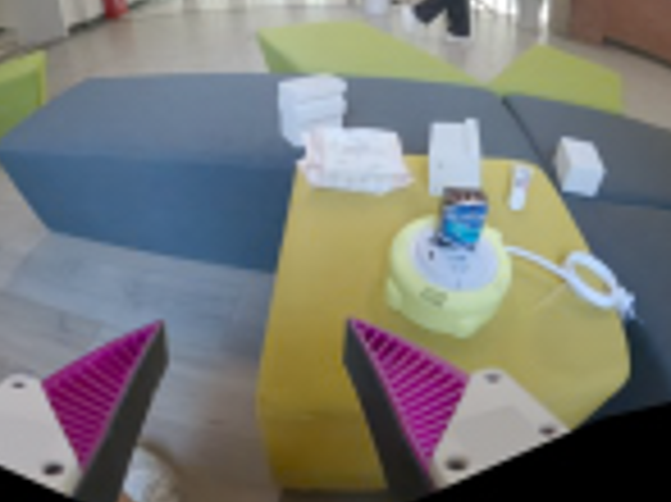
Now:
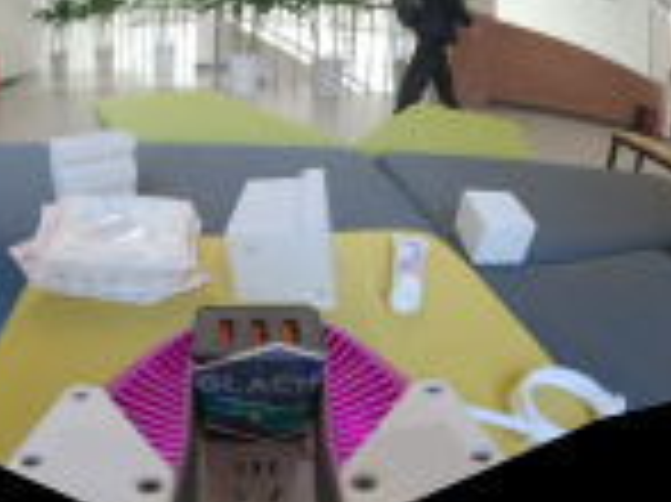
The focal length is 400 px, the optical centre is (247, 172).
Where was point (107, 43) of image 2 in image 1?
out of view
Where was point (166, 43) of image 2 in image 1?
out of view
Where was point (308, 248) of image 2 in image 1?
[470, 167]
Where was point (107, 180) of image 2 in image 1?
[322, 113]
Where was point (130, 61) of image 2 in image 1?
out of view
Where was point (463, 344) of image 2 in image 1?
[544, 232]
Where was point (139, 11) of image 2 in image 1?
out of view
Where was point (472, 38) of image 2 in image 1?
out of view
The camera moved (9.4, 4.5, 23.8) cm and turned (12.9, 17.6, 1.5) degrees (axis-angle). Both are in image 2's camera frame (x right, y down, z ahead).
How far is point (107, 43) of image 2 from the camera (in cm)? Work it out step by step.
Match in image 1: out of view, so can't triangulate
Depth ≈ 572.7 cm
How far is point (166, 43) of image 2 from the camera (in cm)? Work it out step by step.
Match in image 1: out of view, so can't triangulate
Depth ≈ 556.8 cm
